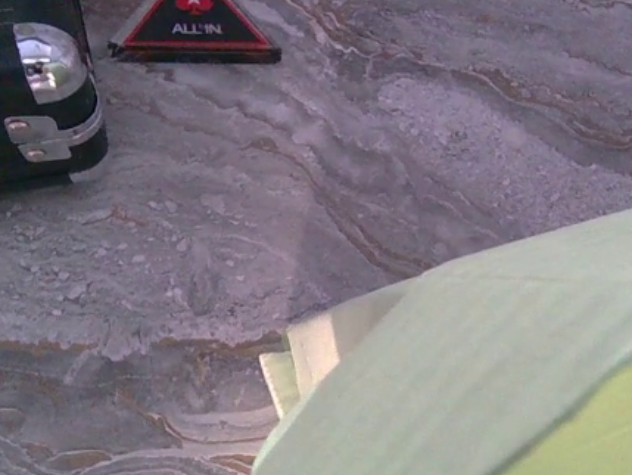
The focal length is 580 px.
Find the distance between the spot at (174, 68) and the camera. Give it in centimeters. 25.5 centimeters.
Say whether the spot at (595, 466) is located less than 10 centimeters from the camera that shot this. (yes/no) No.
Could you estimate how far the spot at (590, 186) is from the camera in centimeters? 25.2 centimeters.
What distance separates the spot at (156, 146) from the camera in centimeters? 23.5 centimeters.
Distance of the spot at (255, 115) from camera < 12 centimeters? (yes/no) No.
